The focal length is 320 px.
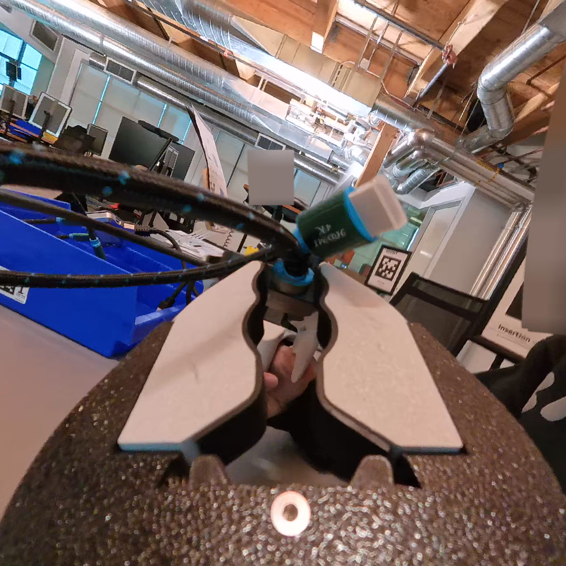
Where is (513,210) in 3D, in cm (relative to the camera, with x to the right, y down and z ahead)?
(278.0, -85.4, 379.9)

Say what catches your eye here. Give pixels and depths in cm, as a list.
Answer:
- green plug (291, 278): 13.2 cm
- blue bin (35, 242): 34.9 cm
- white cap (378, 207): 9.8 cm

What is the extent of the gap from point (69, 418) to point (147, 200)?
48mm

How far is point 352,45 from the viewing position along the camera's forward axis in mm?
3839

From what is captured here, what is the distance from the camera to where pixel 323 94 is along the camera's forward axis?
3683 millimetres

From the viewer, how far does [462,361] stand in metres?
3.490

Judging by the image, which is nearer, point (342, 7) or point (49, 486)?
point (49, 486)

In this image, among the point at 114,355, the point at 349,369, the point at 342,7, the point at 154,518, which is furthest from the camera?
the point at 342,7

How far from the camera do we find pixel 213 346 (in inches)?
3.34

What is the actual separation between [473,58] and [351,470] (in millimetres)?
4315

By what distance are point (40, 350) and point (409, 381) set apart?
14.72 inches

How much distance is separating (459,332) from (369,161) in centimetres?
321.8

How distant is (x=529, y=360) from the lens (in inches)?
14.30

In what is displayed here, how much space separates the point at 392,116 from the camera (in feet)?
11.747

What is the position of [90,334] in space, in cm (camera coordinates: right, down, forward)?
(-21.1, 5.9, 35.9)

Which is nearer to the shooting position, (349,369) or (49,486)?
(49,486)

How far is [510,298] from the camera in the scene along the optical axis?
724 mm

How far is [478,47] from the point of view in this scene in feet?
10.118
